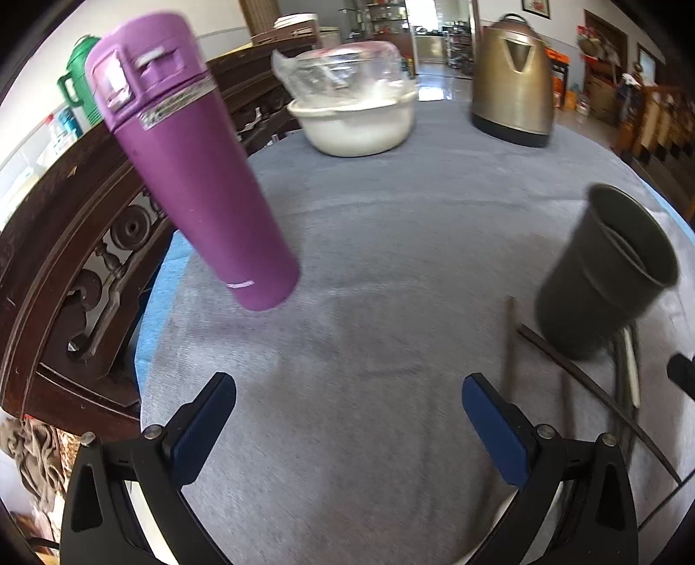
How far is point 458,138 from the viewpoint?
33.8 cm

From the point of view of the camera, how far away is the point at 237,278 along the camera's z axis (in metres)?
0.19

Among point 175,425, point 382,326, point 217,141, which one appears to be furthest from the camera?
point 382,326

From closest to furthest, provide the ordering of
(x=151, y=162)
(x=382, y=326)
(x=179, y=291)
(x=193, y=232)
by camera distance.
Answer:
(x=151, y=162), (x=193, y=232), (x=382, y=326), (x=179, y=291)

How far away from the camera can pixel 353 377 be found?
0.17m

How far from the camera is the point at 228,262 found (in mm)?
177

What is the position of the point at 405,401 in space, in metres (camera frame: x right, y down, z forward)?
(0.038, 0.066, 0.159)

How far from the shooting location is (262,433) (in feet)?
0.53

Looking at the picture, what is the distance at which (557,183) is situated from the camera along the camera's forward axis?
0.25 m

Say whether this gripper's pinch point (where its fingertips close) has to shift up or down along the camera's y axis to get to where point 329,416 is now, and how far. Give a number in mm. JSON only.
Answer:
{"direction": "down", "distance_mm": 42}

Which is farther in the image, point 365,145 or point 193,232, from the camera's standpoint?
point 365,145

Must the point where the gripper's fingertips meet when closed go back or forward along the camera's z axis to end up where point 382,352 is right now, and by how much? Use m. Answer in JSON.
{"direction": "forward", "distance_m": 0.050}

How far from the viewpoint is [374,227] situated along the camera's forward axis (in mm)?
249

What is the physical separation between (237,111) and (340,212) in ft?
1.12

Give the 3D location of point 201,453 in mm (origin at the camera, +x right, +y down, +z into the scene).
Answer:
(-50, 53, 70)

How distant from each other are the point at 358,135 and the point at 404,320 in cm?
26.9

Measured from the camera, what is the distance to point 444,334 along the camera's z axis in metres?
0.18

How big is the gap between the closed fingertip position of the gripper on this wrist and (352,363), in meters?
0.05

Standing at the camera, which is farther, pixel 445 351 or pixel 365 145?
pixel 365 145

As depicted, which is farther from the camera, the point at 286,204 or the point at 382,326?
the point at 286,204

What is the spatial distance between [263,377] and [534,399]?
194 millimetres

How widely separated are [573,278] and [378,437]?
0.511 feet

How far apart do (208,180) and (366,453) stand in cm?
19.1

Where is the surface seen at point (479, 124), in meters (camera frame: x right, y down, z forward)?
(0.228, -0.297, 0.345)

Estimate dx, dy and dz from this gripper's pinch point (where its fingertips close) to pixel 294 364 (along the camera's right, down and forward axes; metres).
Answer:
(-0.037, 0.013, 0.056)

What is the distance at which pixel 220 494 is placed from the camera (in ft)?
0.45

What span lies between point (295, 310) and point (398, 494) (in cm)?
15.6
